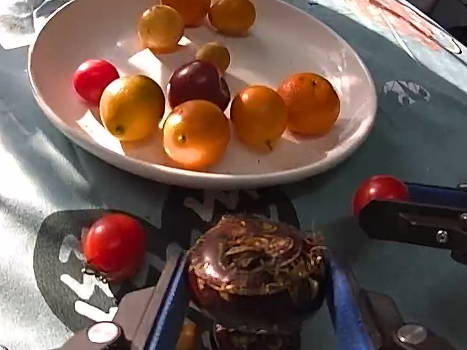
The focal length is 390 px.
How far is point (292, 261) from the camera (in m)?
0.110
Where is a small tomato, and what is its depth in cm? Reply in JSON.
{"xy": [95, 80], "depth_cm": 23.2}
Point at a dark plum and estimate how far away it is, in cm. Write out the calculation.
Position in the image: (197, 83)
Endpoints: (168, 83), (226, 85)
Size in the image = sqrt((226 - 168)^2 + (85 - 83)^2) = 58 px
True size: about 3.6 cm
Distance from the camera = focal length * true size / size in the image = 390 * 3.6 / 58 = 24.2 cm
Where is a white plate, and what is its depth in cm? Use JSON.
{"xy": [319, 43], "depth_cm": 34.3}
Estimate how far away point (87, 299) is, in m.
0.166
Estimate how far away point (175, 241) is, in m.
0.198
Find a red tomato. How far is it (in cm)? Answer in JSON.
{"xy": [114, 244], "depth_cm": 16.7}
